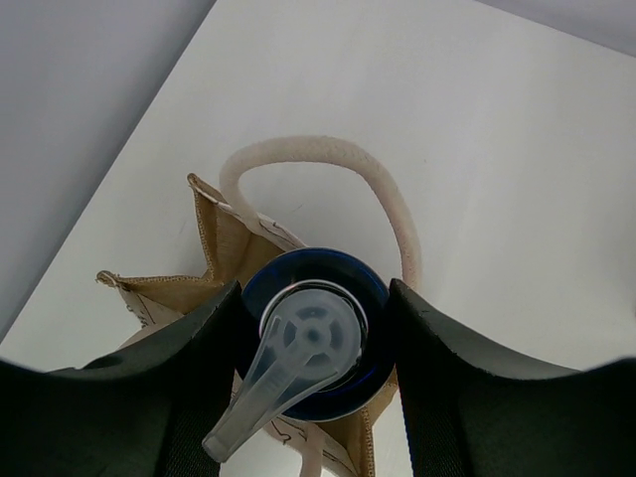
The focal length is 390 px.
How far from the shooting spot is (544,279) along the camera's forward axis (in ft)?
1.294

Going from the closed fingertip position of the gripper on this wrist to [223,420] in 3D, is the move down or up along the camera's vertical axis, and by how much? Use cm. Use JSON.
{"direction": "down", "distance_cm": 2.4}

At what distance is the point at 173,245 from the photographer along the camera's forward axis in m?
0.404

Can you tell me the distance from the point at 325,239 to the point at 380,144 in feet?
0.408

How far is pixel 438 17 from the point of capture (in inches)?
18.45

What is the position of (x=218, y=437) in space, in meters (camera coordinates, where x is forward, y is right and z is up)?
(0.088, -0.024, -0.045)

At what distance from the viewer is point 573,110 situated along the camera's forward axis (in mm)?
440

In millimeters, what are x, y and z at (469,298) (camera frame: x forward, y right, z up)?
(390, 149, -57)

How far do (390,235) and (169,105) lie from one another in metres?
0.289

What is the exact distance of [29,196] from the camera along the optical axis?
0.378 m

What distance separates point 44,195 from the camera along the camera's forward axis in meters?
0.394

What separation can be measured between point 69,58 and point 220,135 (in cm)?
15.2

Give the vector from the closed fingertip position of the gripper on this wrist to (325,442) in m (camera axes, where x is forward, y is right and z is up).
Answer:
(0.084, 0.004, -0.104)

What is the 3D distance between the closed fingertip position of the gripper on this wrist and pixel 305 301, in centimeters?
4.1

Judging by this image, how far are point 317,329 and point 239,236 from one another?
0.795ft

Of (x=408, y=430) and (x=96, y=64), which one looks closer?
(x=408, y=430)

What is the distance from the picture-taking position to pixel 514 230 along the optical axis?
1.335ft

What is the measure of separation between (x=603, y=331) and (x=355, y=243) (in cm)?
26.2

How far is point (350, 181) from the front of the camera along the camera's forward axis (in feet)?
1.377

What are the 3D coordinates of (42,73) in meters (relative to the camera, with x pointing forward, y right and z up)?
(0.337, -0.245, 0.148)

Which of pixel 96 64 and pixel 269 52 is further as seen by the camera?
pixel 269 52

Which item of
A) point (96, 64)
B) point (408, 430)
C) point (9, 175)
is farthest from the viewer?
point (96, 64)

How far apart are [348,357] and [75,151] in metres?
0.425

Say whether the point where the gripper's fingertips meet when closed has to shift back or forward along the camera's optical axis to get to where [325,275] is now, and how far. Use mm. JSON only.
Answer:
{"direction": "back", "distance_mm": 28}

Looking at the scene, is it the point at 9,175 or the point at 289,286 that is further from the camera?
the point at 9,175

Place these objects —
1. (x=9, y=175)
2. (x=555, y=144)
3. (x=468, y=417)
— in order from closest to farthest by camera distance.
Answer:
(x=468, y=417)
(x=9, y=175)
(x=555, y=144)

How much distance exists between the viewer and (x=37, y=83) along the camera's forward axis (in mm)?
337
